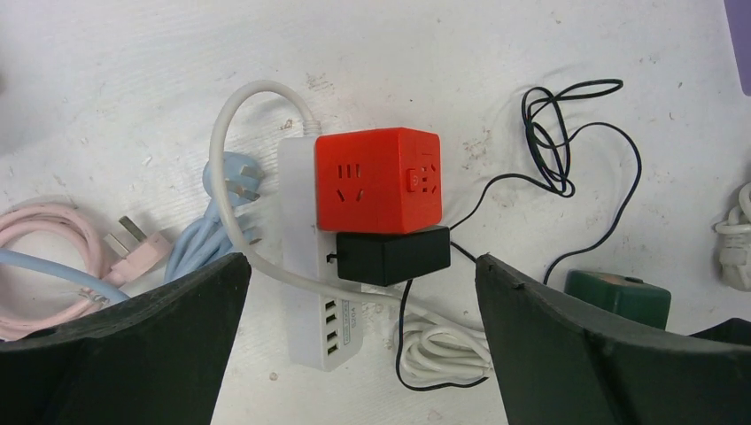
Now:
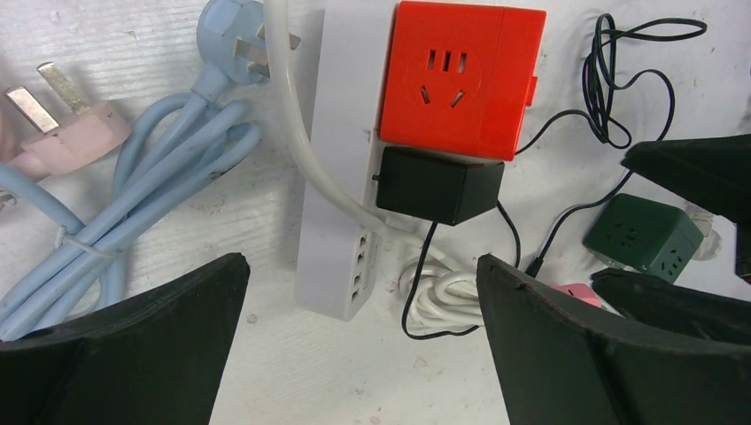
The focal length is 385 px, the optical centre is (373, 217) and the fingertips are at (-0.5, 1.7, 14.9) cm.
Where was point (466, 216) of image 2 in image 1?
[403, 277]
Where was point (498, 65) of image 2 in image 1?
[379, 168]
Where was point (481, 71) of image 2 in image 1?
[369, 174]
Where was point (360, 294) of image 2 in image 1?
[340, 348]
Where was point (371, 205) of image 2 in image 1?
[332, 278]
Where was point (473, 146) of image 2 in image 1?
[376, 225]
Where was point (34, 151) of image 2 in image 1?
[116, 269]
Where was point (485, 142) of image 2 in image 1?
[382, 221]
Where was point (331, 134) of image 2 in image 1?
[292, 231]
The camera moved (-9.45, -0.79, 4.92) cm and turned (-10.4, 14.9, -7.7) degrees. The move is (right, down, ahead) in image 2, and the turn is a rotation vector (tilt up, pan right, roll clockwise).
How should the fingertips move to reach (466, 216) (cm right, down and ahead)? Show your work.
Match in image 1: (403, 277)
Lens distortion: small
Without the rotation = (403, 277) rotated by (10.4, -14.9, 7.7) degrees = (299, 204)
Shift in x = 299 - 466 = -167 px
Pixels from centre = 299 - 373 = -74 px
Depth = (focal length · move right - pixels from centre · move ahead) / shift = (385 · (-9.45) - (-74) · 4.92) / (-167) = (-3638.25 - (-364.08)) / (-167) = -3274.17 / (-167) = 19.6 cm
Right of the camera = (x - centre x) · depth / focal length = (466 - 373) · 19.6 / 385 = 4.7 cm
Down from the camera = (y - centre y) · depth / focal length = (216 - 217) · 19.6 / 385 = -0.1 cm
Offset = (right, down, depth) - fingertips = (4.7, -0.1, 19.6) - (-0.5, 1.7, 14.9) = (5.2, -1.8, 4.7) cm
Would closing now pinch that exact spot? no
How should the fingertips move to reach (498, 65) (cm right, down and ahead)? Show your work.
Match in image 1: (379, 168)
Lens distortion: small
Without the rotation = (379, 168) rotated by (10.4, -14.9, 7.7) degrees = (287, 86)
Shift in x = 287 - 498 = -211 px
Pixels from centre = 287 - 373 = -86 px
Depth = (focal length · move right - pixels from centre · move ahead) / shift = (385 · (-9.45) - (-86) · 4.92) / (-211) = (-3638.25 - (-423.12)) / (-211) = -3215.13 / (-211) = 15.2 cm
Right of the camera = (x - centre x) · depth / focal length = (498 - 373) · 15.2 / 385 = 4.9 cm
Down from the camera = (y - centre y) · depth / focal length = (65 - 217) · 15.2 / 385 = -6.0 cm
Offset = (right, down, depth) - fingertips = (4.9, -6.0, 15.2) - (-0.5, 1.7, 14.9) = (5.4, -7.7, 0.3) cm
Would closing now pinch that exact spot? no
